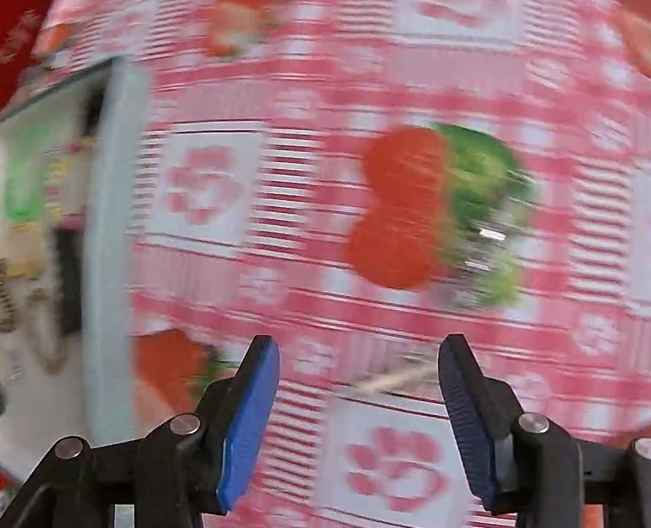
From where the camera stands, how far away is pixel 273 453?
19.0 cm

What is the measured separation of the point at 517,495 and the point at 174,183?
222 millimetres

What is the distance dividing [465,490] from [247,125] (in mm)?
215

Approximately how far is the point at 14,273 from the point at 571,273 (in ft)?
1.232

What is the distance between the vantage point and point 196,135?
0.728 feet

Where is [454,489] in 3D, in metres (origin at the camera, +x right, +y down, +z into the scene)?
(0.057, 0.105, 0.161)

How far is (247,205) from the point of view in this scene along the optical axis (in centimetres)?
20.6

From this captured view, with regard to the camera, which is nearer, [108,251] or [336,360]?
[336,360]

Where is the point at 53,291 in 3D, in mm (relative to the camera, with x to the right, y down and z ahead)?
(-193, 21, 243)

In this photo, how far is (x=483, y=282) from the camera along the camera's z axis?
0.166 metres

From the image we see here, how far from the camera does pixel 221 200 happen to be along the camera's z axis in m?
0.211

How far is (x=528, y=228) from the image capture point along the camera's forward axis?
0.532ft

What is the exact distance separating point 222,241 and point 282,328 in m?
0.055

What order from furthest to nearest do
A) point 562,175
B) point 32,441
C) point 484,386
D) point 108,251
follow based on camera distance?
point 32,441 → point 108,251 → point 562,175 → point 484,386

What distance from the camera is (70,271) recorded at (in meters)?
0.234

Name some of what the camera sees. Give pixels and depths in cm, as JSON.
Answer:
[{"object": "tray", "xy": [109, 216], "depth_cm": 20.7}, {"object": "pink strawberry-and-paw cloth", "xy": [501, 123], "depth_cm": 17.0}]

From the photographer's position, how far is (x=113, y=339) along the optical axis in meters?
0.206
